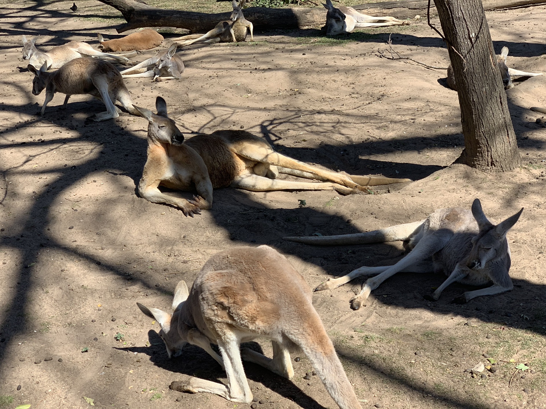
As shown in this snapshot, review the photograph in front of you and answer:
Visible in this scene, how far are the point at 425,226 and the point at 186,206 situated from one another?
237cm

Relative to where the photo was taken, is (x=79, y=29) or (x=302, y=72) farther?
(x=79, y=29)

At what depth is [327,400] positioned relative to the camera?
2824 mm

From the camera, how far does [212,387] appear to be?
9.38 ft

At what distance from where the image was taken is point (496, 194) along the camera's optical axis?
505 cm

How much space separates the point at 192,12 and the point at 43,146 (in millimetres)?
7226

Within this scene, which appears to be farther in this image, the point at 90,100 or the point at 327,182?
the point at 90,100

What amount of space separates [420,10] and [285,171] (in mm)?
8361

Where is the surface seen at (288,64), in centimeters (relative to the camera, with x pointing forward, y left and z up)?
(949, -30, 266)

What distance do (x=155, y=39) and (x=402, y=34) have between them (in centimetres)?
571

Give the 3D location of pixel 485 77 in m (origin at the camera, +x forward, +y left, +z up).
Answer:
(5.16, -2.18, 1.30)

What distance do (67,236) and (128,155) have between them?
75.4 inches

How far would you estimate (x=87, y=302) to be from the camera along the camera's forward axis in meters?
3.77

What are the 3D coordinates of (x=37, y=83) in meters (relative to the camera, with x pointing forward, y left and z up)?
(8.24, 3.88, 1.99)

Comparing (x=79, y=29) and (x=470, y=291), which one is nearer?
(x=470, y=291)

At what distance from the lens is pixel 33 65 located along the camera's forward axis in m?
10.0

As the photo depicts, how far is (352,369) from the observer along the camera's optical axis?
301 centimetres

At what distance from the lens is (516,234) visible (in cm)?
440

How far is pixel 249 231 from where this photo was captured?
16.0ft

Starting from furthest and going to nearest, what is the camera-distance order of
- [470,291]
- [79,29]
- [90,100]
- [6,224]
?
[79,29] > [90,100] > [6,224] > [470,291]

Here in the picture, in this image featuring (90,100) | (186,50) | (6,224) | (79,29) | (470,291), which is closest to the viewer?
(470,291)

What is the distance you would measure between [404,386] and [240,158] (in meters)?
3.92

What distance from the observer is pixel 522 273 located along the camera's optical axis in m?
3.94
